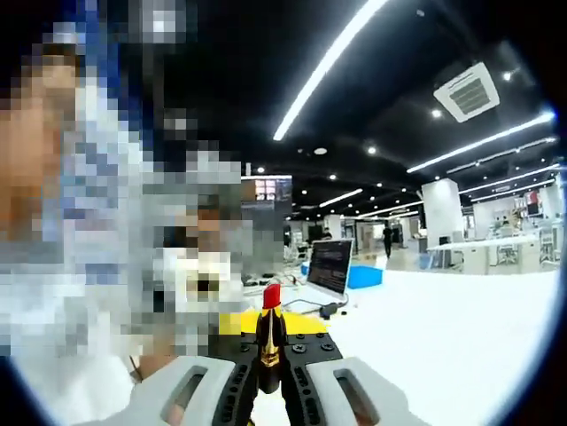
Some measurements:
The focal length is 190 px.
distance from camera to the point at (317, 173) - 4.29 m
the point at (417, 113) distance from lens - 2.00 m
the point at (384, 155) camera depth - 3.41 m
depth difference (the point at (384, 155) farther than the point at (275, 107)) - 1.02 m
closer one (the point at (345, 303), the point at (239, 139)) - The point at (345, 303)
